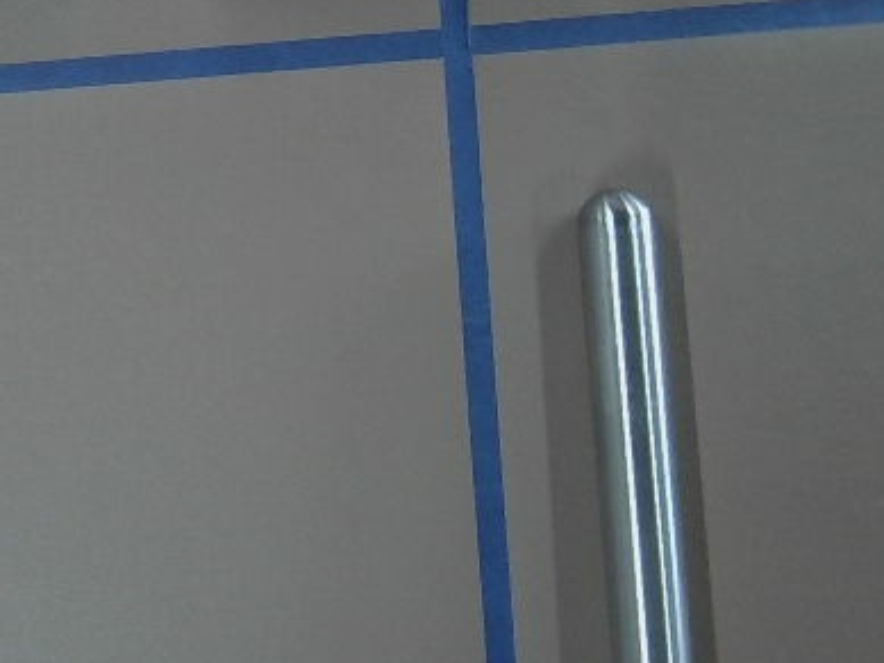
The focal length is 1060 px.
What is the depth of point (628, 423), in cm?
34.1
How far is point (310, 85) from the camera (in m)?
0.357
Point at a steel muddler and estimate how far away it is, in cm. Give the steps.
Pixel: (637, 464)
Opposite edges: (603, 499), (682, 494)
Size in the image = √((682 − 603)² + (499 − 494)²) = 79 px
Physical size ≈ 2.5 cm
Depth = focal length × physical size ÷ size in the image = 1060 × 2.5 ÷ 79 = 33.5 cm
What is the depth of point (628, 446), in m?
0.341
